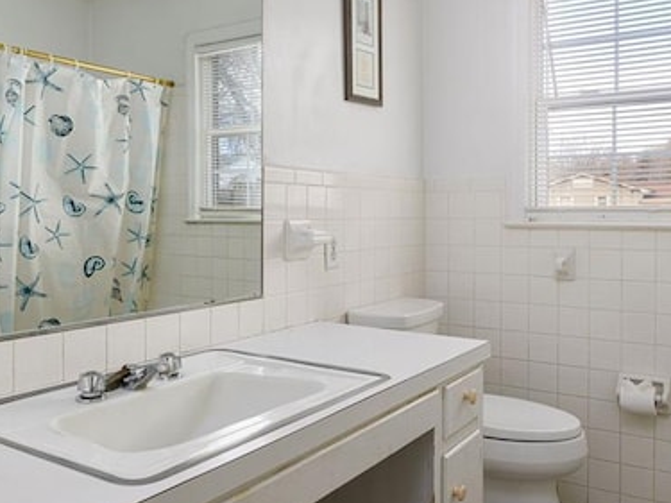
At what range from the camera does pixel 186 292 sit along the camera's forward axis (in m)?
1.72

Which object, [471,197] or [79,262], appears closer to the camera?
[79,262]

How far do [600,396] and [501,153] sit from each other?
3.45ft

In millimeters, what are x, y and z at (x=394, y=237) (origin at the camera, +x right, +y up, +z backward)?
(244, 62, -2730)

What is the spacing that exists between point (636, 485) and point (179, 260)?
1.99 meters

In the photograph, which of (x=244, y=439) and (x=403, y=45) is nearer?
(x=244, y=439)

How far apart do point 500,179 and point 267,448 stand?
79.6 inches

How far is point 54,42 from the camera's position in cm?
139

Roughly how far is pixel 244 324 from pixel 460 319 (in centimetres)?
130

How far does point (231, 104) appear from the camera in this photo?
1.87 m

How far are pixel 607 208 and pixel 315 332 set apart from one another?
4.46 feet

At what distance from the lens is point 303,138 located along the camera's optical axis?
215 cm

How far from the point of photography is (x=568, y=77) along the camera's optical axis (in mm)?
2709

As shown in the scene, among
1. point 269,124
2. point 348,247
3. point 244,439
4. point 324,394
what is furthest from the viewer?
point 348,247

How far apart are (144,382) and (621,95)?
217 cm

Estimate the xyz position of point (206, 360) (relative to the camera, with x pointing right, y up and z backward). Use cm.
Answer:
(-32, -27, -162)

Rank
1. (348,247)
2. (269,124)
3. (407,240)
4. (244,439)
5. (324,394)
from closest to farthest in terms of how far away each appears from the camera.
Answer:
(244,439)
(324,394)
(269,124)
(348,247)
(407,240)

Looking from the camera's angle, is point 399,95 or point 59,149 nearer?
point 59,149

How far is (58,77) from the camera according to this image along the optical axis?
1408mm

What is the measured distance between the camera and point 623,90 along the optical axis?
2.60 metres

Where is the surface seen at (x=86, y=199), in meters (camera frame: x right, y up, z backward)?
(-0.59, 0.12, -1.51)

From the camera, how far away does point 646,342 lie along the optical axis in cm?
255

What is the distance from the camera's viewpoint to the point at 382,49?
2.61m
